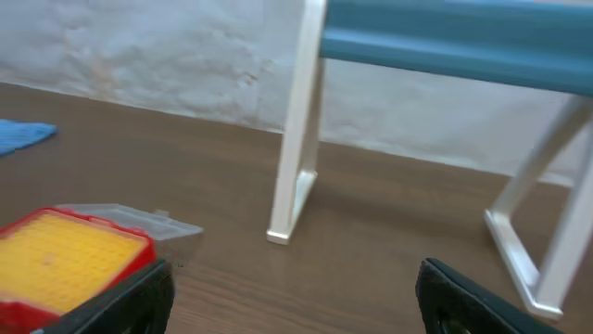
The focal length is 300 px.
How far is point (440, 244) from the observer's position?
0.392 meters

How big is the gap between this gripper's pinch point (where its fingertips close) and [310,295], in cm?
23.0

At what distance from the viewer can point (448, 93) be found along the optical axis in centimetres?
55.4

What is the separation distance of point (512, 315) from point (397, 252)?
1.073 ft

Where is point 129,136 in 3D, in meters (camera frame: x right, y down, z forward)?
(-0.311, -0.062, 0.569)

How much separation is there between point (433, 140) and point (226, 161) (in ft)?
1.307

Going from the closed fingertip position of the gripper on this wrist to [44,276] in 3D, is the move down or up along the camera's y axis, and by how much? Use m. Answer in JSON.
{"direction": "down", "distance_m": 0.051}

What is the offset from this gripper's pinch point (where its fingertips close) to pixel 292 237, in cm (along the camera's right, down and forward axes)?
(-0.3, 5.4, 27.8)

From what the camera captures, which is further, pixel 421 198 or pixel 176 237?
pixel 421 198

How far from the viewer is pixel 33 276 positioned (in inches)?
8.96

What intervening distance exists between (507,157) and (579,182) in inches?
13.32

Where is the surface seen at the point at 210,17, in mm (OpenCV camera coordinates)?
(-163, -296, 588)

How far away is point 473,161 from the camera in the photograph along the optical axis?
59.5 centimetres

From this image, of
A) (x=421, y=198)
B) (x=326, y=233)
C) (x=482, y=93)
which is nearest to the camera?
(x=326, y=233)

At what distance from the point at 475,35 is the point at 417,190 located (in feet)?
0.929

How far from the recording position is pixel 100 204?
1.296 feet

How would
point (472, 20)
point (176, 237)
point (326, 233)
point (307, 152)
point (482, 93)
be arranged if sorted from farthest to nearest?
point (482, 93)
point (307, 152)
point (326, 233)
point (176, 237)
point (472, 20)

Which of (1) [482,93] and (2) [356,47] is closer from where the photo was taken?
(2) [356,47]

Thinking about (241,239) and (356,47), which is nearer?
(356,47)

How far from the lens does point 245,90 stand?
2.081ft

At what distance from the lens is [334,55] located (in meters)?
0.305

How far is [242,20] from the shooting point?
0.579 metres

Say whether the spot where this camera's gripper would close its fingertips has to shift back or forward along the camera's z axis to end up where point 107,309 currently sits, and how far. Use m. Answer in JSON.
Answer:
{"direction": "back", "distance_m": 0.033}

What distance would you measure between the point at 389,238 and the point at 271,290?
0.570 feet

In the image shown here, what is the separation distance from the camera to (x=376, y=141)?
62.0 cm

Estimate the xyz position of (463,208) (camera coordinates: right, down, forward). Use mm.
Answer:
(263, 60, 470)

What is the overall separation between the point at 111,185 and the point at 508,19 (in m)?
0.504
